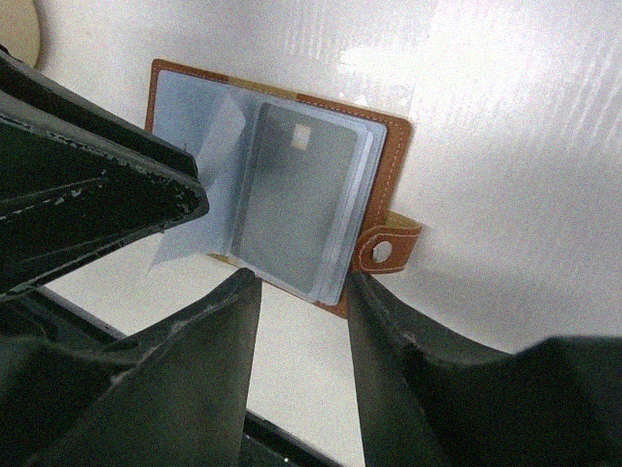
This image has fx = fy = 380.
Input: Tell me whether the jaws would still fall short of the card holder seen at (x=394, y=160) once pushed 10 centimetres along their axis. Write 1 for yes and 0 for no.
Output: 0
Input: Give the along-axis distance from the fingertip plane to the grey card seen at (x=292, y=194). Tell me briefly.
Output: 5.7 centimetres.
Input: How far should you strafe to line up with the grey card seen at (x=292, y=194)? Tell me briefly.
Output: That's 0.8 centimetres to the left.
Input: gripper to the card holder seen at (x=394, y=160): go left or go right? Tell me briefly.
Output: My answer: right.
